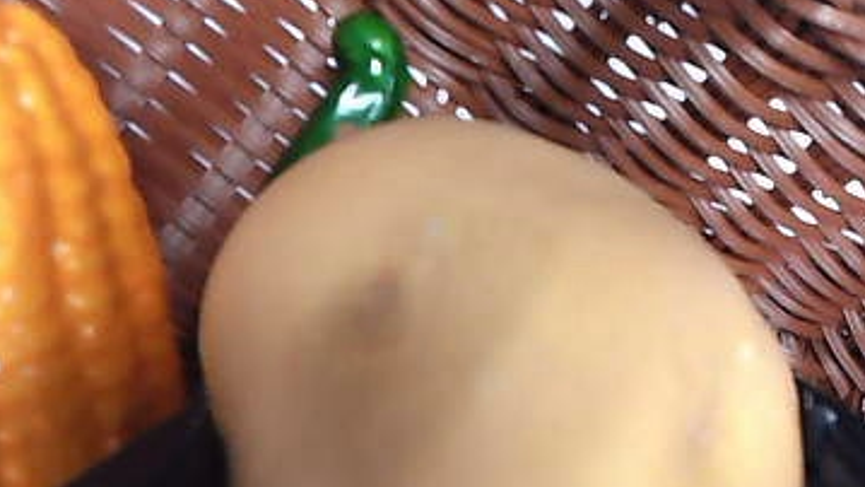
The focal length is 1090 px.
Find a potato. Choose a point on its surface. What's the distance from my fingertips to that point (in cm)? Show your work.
Where the fingertips would meet: pixel (511, 420), depth ≈ 13.3 cm
Potato: pixel (507, 413), depth ≈ 9.8 cm
Ahead = object depth − fingertip depth = 9.8 − 13.3 = -3.5 cm
Right of the fingertips ≈ 0.0 cm
Down from the fingertips ≈ -0.8 cm
Total distance = √(ahead² + right² + down²) = √((-3.5)² + 0.0² + (-0.8)²) = 3.6 cm
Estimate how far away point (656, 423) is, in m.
0.101
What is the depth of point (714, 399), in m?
0.105
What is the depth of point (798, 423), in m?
0.119
